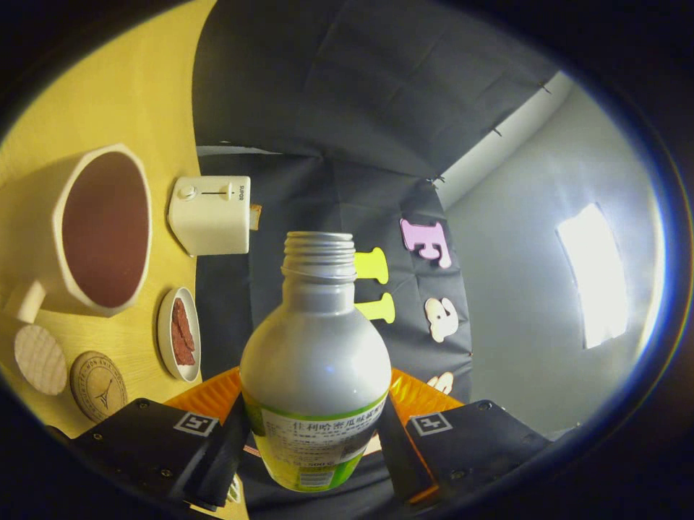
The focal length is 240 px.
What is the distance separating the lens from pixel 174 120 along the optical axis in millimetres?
337

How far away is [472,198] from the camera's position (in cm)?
210.0

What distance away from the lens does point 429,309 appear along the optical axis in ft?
3.399

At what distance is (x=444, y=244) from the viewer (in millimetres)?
1290

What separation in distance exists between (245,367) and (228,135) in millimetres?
1042

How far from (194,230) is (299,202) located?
598 mm

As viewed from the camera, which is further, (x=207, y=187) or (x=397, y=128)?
(x=397, y=128)

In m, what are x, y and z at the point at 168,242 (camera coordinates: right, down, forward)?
(-0.362, -0.047, 0.386)

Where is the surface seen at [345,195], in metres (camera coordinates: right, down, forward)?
(-0.003, -0.340, 1.050)

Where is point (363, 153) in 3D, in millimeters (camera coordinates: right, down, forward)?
(98, -622, 1096)

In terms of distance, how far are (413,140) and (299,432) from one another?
1.341 meters

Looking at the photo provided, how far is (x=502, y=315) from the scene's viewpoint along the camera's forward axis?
1.802 metres

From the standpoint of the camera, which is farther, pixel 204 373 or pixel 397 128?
pixel 397 128

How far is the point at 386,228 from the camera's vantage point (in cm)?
108.8

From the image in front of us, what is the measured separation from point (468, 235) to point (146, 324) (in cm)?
253.4

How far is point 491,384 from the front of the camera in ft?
5.456

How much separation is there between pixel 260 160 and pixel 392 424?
1122 millimetres

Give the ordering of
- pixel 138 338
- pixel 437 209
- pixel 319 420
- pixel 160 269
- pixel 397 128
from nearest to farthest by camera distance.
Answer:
pixel 319 420, pixel 138 338, pixel 160 269, pixel 397 128, pixel 437 209

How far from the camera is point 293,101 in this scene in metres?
0.704

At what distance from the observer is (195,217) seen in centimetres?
35.6

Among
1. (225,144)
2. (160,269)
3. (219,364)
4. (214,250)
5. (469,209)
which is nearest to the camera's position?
(160,269)

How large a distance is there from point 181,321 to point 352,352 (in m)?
0.395

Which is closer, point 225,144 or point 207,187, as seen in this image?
point 207,187
